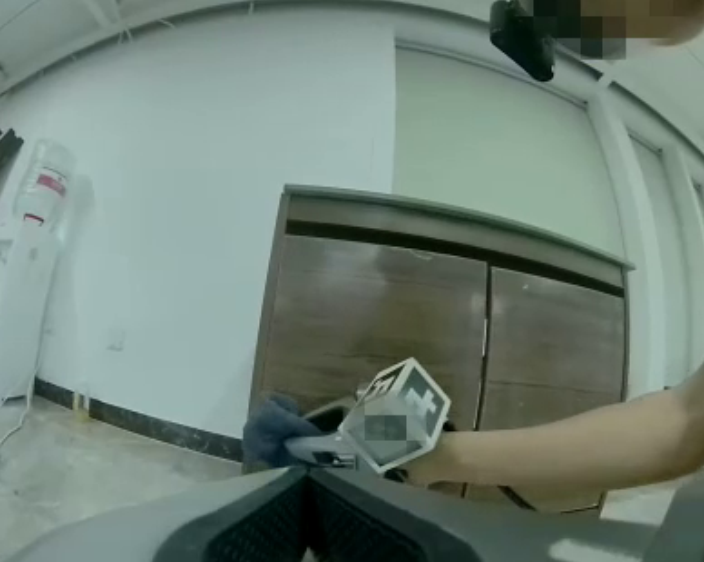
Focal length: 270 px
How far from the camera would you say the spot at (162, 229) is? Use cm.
99.1

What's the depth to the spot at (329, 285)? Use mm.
440

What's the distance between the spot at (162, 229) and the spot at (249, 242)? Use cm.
40.4

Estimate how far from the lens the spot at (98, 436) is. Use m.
0.629

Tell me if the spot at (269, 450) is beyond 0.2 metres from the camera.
yes

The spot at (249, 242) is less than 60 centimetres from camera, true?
no

